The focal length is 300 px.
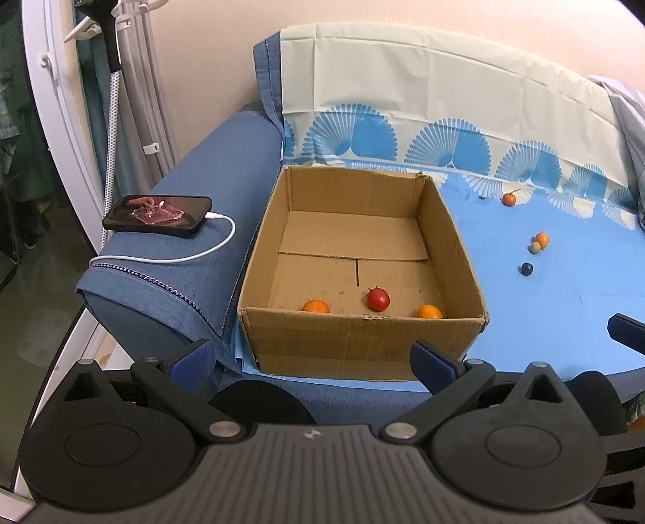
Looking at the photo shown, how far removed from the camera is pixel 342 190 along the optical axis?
1.860 feet

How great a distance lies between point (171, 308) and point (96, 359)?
34.83 inches

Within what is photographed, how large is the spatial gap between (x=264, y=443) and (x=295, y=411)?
1.102 ft

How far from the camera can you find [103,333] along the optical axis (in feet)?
3.014

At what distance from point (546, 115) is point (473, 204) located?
1.476 ft

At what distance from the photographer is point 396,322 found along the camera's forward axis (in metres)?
0.297

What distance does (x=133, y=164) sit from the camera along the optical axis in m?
0.764

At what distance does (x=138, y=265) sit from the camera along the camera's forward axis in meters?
0.310

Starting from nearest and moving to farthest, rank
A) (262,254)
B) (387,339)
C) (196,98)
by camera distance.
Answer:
(387,339)
(262,254)
(196,98)

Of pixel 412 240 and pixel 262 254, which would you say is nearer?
pixel 262 254

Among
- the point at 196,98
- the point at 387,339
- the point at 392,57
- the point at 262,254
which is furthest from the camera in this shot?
the point at 196,98

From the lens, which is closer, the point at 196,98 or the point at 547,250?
the point at 547,250

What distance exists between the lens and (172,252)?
335mm

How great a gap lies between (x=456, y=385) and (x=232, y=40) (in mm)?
1069

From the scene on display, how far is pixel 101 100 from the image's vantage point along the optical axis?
60.3 centimetres

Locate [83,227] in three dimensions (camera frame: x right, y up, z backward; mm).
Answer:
(-873, 158, -875)

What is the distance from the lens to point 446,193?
0.704 m

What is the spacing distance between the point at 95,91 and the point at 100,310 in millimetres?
748

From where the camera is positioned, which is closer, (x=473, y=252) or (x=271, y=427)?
(x=271, y=427)

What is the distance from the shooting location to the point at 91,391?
7.2 centimetres

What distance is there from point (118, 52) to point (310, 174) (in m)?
0.613

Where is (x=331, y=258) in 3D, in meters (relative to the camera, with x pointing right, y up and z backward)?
(0.027, 0.018, -0.512)

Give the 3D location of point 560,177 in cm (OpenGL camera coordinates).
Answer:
(82.4, 30.7, -71.6)
